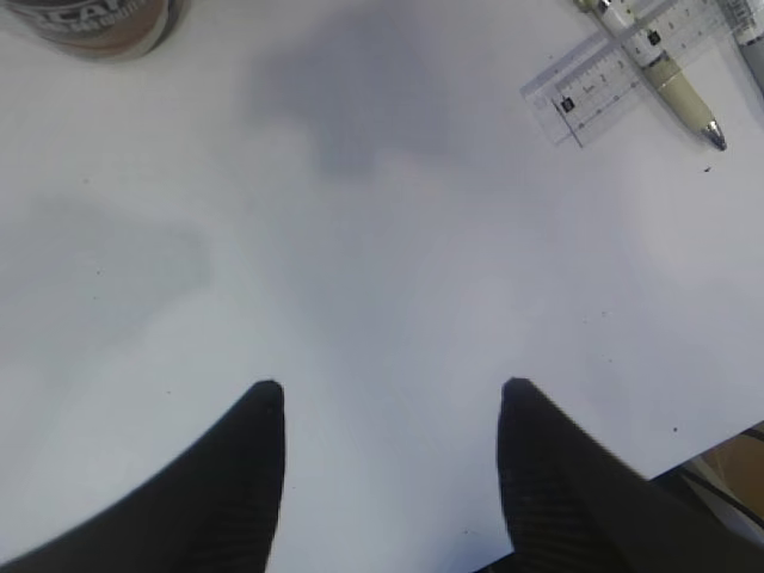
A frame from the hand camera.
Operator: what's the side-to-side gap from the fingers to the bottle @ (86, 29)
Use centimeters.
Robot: 9.6 cm to the left.
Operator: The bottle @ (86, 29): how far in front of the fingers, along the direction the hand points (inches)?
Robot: Roughly 3.9 in.
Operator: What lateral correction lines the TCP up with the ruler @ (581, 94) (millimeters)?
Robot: 86 mm to the right.
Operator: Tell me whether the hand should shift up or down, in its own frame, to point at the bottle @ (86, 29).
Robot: Up.
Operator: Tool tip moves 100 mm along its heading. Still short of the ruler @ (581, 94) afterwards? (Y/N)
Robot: Y.
